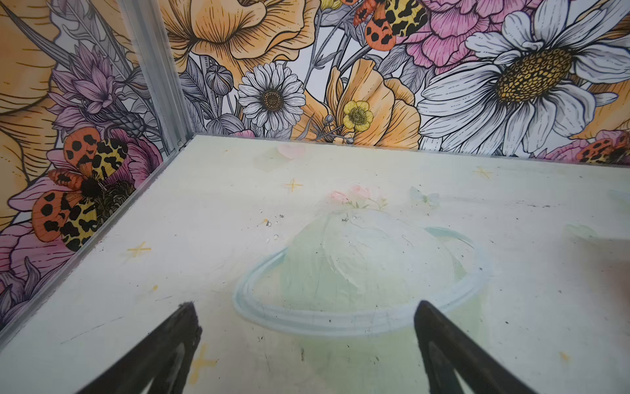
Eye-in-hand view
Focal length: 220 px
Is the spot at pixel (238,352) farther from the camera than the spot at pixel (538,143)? nope
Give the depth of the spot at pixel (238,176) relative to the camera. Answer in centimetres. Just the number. 33.9
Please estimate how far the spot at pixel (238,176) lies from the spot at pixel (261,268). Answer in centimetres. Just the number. 15.9
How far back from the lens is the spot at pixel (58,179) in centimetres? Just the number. 25.2
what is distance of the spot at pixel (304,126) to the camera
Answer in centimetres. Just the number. 45.1
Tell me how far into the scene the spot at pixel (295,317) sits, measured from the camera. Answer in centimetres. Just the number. 19.2
